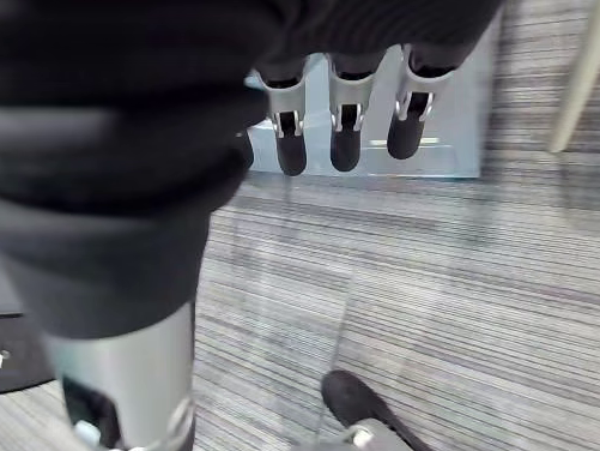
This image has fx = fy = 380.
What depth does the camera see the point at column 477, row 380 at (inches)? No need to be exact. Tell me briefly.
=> The point at column 477, row 380 appears at a camera distance of 17 inches.
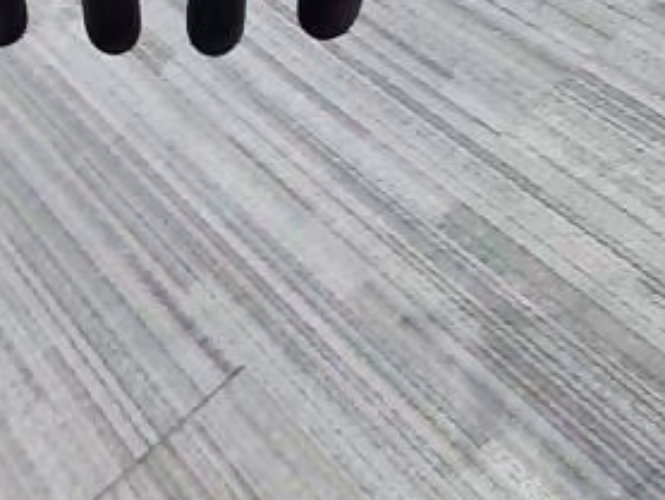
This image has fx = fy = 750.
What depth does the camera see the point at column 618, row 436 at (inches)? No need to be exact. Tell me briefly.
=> The point at column 618, row 436 appears at a camera distance of 19 inches.
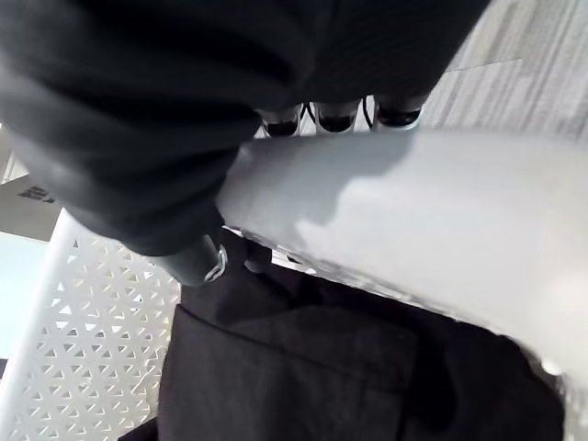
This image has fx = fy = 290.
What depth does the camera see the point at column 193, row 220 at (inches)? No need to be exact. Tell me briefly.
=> The point at column 193, row 220 appears at a camera distance of 3 inches.
